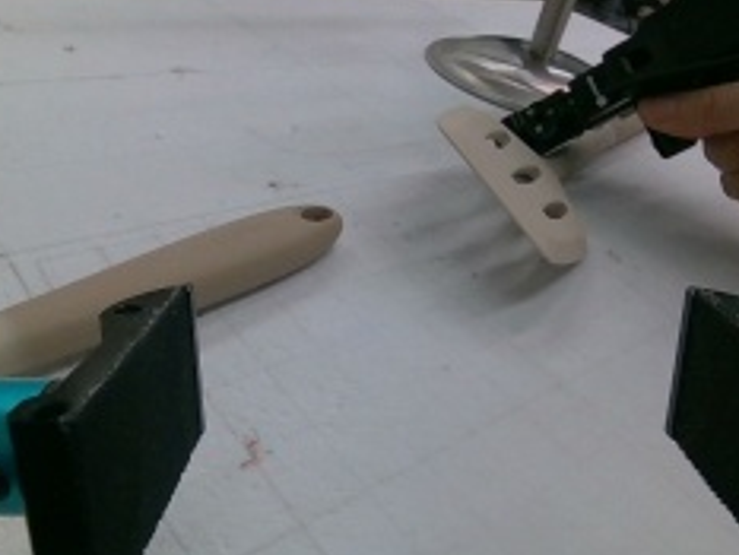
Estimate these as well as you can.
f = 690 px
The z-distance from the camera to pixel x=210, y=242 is 21.0 cm.
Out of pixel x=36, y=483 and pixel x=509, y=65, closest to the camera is pixel x=36, y=483.
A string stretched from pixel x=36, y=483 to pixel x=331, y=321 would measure 15.6 cm.
